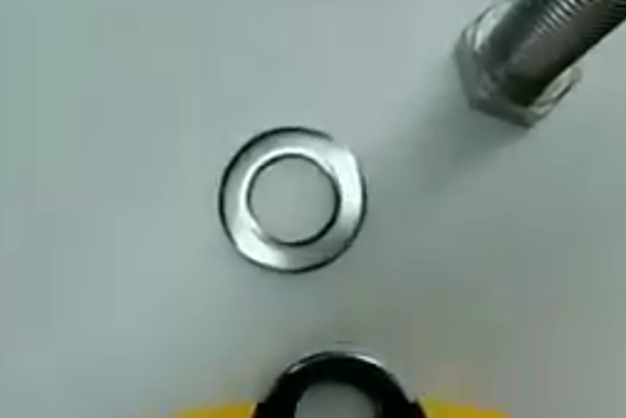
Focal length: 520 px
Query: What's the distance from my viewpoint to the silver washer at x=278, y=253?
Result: 0.128 metres
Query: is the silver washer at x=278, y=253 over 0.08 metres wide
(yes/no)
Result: no
